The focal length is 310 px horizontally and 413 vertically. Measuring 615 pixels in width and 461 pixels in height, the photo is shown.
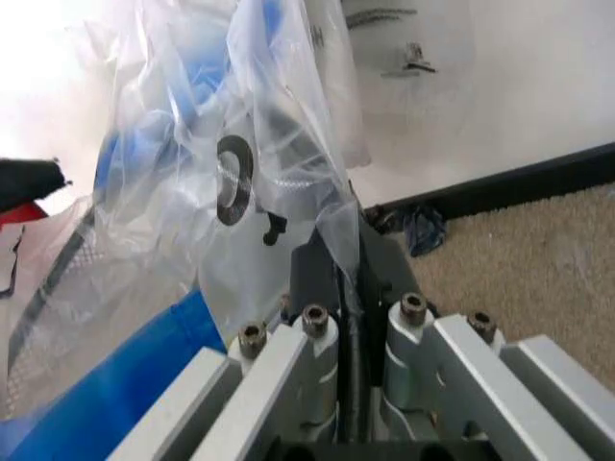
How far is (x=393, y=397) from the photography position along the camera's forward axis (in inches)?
3.75

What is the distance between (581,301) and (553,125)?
171 mm

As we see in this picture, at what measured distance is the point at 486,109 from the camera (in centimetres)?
40.1

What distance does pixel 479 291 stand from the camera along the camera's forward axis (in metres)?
0.429

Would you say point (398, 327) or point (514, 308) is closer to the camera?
point (398, 327)

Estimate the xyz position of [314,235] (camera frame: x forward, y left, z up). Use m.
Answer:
(0.125, -0.004, -0.001)

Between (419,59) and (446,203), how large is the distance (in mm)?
215

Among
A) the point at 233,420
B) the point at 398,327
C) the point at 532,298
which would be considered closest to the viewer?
the point at 233,420

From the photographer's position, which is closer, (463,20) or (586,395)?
(586,395)

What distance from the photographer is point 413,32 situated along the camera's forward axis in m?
0.315

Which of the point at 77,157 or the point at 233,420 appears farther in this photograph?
the point at 77,157

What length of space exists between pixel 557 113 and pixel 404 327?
44.4 cm

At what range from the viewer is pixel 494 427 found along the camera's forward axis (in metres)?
0.061

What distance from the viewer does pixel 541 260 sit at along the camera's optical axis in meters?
0.413

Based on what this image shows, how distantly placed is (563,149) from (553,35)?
128 mm

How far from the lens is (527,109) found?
0.395 m

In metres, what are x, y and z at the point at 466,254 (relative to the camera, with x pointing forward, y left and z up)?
(0.463, -0.245, -0.026)

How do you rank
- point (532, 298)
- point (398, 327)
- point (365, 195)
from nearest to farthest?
point (398, 327)
point (532, 298)
point (365, 195)

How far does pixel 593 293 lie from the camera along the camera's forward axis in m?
0.372

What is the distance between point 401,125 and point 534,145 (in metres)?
0.196

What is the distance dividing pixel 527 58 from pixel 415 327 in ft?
1.312

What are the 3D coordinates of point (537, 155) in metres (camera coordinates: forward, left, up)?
(0.425, -0.326, 0.080)

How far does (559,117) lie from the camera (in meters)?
0.393
